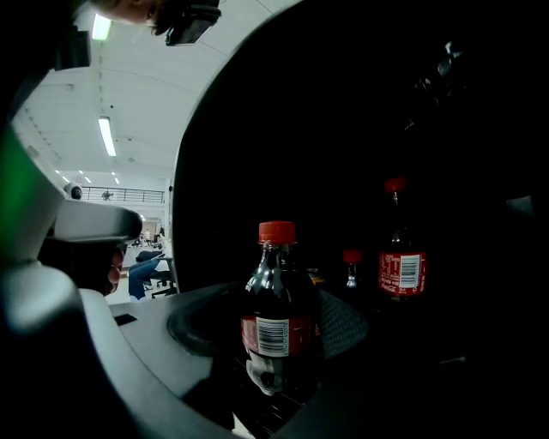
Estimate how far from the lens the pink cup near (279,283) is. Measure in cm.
I can't find the pink cup in this picture.

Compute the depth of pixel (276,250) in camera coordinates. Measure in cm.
~9.4 centimetres

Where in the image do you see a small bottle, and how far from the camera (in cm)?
(352,271), 16.6 centimetres

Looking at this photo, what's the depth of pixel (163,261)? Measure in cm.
~125.5 centimetres

